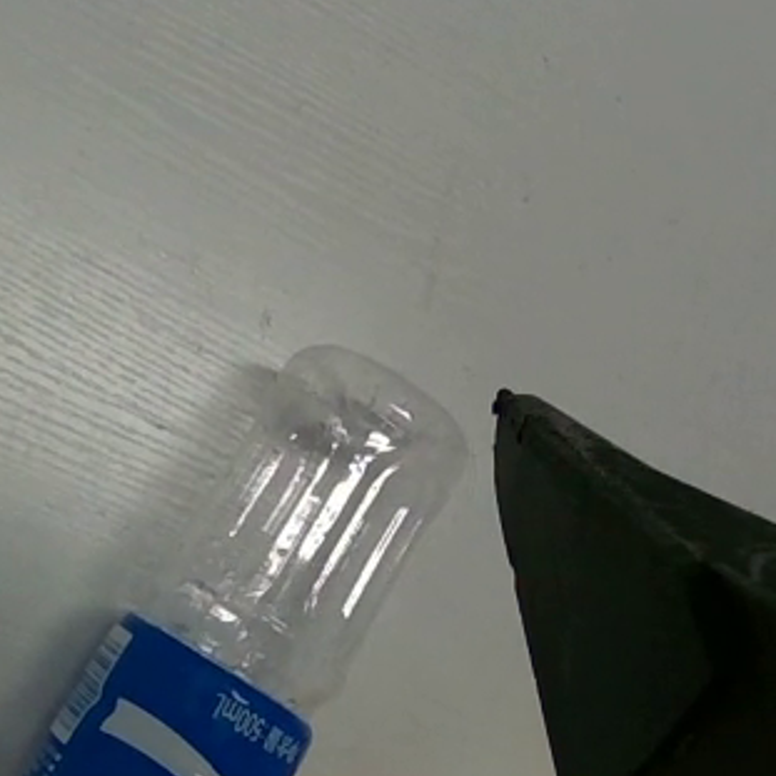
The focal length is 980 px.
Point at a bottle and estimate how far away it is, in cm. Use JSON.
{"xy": [180, 737], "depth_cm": 24.4}
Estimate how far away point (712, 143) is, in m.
0.416
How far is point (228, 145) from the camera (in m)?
0.343
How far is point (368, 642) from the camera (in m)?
0.328
